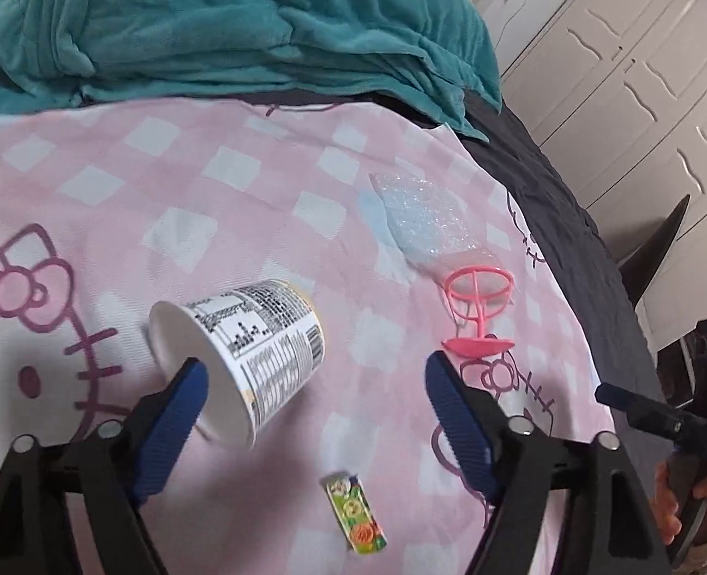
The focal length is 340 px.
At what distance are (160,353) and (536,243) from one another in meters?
0.471

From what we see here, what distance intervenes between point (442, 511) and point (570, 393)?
0.768 feet

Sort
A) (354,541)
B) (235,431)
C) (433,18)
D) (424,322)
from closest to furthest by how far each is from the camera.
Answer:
1. (235,431)
2. (354,541)
3. (424,322)
4. (433,18)

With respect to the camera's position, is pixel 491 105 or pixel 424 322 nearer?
pixel 424 322

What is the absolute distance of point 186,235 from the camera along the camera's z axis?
6.72 inches

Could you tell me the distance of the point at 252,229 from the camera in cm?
19.6

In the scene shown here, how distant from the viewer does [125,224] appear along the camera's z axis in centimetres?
15.2

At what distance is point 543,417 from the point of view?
0.860 ft

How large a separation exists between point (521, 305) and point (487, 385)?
0.127 m

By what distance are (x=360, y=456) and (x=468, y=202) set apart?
308 mm

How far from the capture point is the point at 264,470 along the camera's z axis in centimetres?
14.3

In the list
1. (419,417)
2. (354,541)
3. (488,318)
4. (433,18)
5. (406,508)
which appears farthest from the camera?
(433,18)

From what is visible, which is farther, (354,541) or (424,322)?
(424,322)

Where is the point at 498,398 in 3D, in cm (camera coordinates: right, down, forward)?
(12.1, 9.1, 24.8)

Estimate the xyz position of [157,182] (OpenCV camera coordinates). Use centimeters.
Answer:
(-12.2, -6.6, 17.7)

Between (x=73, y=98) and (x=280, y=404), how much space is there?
11.53 inches

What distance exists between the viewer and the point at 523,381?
0.912ft

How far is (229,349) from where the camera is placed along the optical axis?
0.104m

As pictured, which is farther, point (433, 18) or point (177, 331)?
point (433, 18)

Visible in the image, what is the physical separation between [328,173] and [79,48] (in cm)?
23.8

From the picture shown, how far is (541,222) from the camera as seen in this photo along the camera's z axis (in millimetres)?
509

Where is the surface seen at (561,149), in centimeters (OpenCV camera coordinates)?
(103.2, -64.8, 130.3)

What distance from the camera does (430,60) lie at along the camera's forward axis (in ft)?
1.208
